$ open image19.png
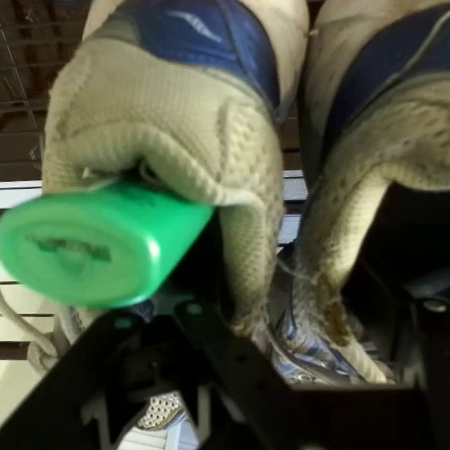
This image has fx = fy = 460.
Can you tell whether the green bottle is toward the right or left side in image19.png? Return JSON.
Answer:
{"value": "left"}
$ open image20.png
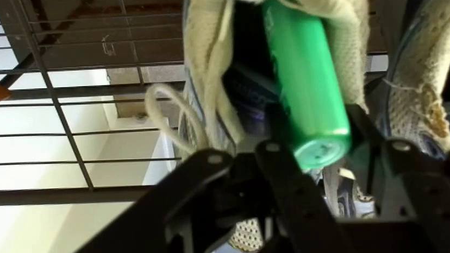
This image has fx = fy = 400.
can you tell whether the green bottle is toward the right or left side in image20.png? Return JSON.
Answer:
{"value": "right"}
